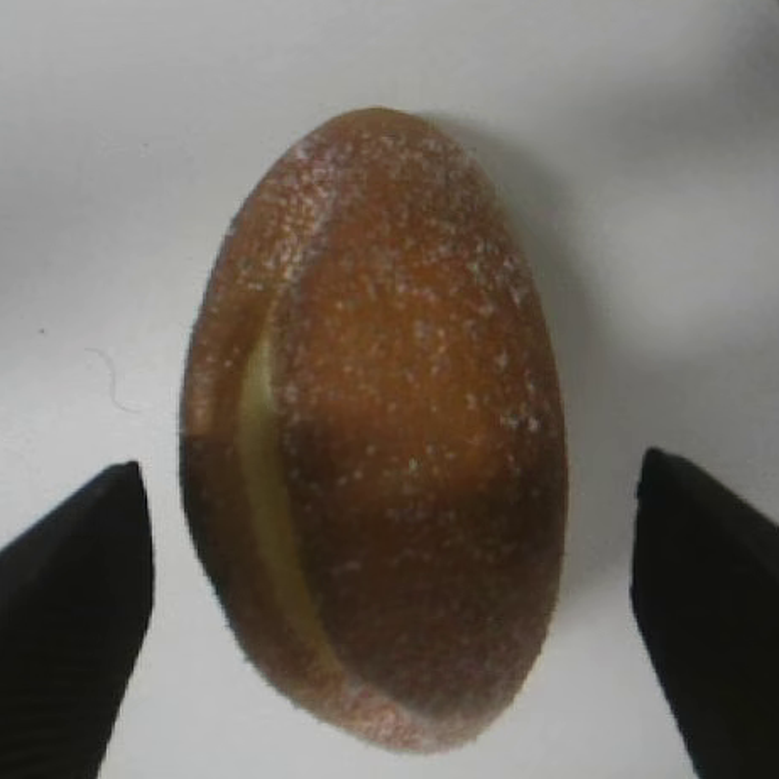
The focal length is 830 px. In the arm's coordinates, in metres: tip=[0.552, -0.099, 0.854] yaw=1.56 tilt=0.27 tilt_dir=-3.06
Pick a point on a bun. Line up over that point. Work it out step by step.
Bun: at (381, 426)
Going straight down, the gripper lands at: (391, 516)
Offset right in the image ~ -0.001 m
Offset up in the image ~ 0.015 m
Image right, in the arm's axes = (cos(yaw), sin(yaw)) = (cos(1.56), sin(1.56)) = (0.011, 1.000)
Image up, in the arm's axes = (-sin(yaw), cos(yaw)) = (-1.000, 0.011)
Move = offset right * image right + offset up * image up = -0.001 * (0.011, 1.000) + 0.015 * (-1.000, 0.011) = (-0.015, -0.001) m
Target = tip + move = (0.552, -0.099) + (-0.015, -0.001) = (0.537, -0.100) m
Length of the move = sqrt((-0.015)**2 + (-0.001)**2) = 0.015 m
Already lined up (within 0.02 m)? 0.015 < 0.02, so yes
